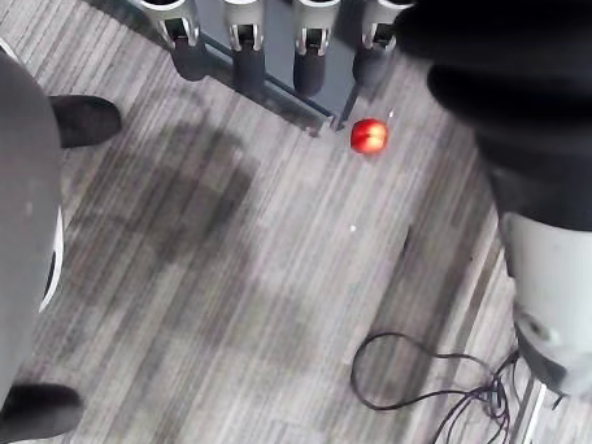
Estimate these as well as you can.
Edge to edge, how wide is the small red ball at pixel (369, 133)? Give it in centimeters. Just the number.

6.2

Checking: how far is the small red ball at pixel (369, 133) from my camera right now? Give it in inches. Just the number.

26.5

